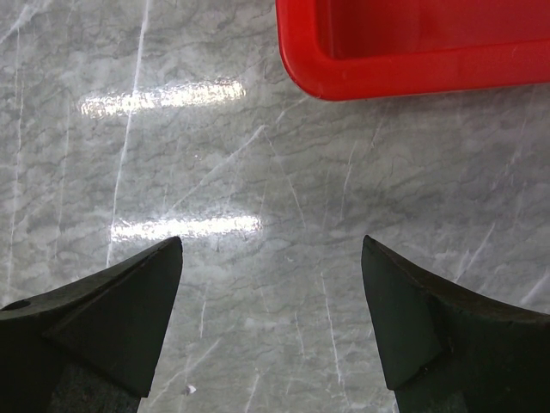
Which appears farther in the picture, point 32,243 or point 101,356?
point 32,243

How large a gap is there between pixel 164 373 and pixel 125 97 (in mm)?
205

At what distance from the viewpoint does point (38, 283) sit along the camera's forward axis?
0.834 feet

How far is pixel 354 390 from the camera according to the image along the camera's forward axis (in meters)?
0.243

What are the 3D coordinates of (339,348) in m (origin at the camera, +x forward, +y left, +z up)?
(0.236, -0.041, -0.100)

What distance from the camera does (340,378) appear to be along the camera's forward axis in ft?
0.794

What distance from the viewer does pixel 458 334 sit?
0.066 metres

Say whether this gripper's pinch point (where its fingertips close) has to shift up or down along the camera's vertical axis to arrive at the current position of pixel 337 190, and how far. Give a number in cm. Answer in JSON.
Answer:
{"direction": "up", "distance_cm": 2.7}

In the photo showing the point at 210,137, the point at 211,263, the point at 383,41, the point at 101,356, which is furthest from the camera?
the point at 211,263

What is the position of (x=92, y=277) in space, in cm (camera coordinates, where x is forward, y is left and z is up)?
(9.8, 5.5, -2.1)

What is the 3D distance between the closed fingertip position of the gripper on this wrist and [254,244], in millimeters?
76

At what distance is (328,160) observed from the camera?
0.204 m

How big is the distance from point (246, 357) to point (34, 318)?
0.678ft

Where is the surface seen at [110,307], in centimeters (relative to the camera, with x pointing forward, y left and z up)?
(8.8, 4.5, -2.7)

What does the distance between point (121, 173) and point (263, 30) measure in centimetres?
12.8

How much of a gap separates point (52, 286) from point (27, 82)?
147 mm

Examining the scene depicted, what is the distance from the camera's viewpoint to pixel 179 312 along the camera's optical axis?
24.5 centimetres

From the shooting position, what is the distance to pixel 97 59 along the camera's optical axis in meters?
0.206

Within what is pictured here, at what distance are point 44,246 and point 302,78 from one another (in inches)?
9.18

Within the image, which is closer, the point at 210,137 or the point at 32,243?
the point at 210,137

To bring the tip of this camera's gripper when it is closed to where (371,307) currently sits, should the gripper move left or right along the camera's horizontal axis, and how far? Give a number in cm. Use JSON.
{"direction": "right", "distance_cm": 4.0}

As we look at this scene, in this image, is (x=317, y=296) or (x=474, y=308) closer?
(x=474, y=308)

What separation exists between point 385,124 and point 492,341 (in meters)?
0.158

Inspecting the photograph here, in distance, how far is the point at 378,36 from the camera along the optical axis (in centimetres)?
18.3

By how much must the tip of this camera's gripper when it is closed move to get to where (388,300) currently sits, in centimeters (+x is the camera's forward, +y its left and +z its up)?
(-4.0, -4.0, -1.3)

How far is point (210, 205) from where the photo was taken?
0.725 ft

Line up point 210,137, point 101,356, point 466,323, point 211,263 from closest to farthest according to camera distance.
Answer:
point 466,323 < point 101,356 < point 210,137 < point 211,263
